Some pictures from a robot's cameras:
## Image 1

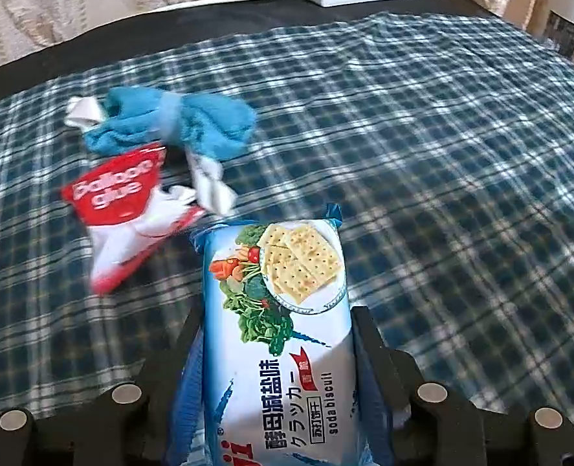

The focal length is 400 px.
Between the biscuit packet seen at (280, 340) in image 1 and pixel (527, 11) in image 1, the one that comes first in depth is the biscuit packet seen at (280, 340) in image 1.
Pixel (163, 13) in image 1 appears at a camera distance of 0.385 meters.
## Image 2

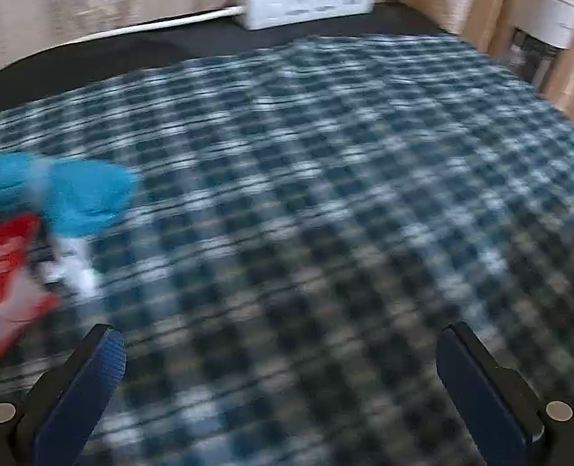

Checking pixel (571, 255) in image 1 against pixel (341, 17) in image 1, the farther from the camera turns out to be pixel (341, 17) in image 1.
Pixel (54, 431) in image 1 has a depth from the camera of 0.066 meters.
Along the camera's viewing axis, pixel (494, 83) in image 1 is 0.333 meters out.
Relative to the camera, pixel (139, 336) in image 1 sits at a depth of 0.173 meters.
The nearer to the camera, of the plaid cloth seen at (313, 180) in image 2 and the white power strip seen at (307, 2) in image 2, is the plaid cloth.
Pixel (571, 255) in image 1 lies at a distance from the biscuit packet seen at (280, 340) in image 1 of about 0.211 meters.
